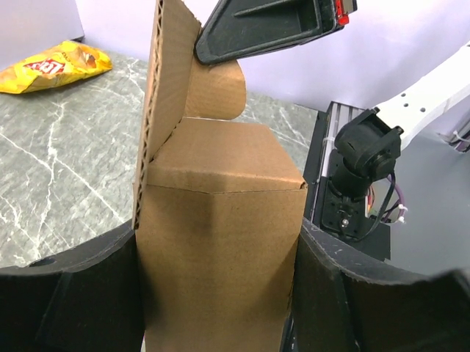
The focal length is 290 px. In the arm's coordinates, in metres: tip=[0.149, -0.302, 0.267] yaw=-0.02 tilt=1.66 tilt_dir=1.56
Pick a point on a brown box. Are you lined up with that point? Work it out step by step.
Brown box: at (221, 191)
Where the gripper would land if it went straight down: (222, 211)
Gap right in the image ~ -0.003 m
Gap up in the image ~ -0.029 m (measured in the arm's xy plane; from this camera angle, the point appears above the landing spot)
Image right, in the arm's axes = (cos(yaw), sin(yaw)) = (cos(-0.02), sin(-0.02)) = (1.000, -0.020)
Image up, in the arm's axes = (-sin(yaw), cos(yaw)) = (0.020, 1.000)
Move = gap right * image right + gap up * image up = -0.003 * (1.000, -0.020) + (-0.029) * (0.020, 1.000) = (-0.004, -0.029) m
Goal = tip + move = (0.149, -0.302) + (-0.004, -0.029) = (0.145, -0.331) m
Distance to move = sqrt((-0.004)**2 + (-0.029)**2) = 0.029 m
Lined up (within 0.02 m)? 0.029 >= 0.02, so no
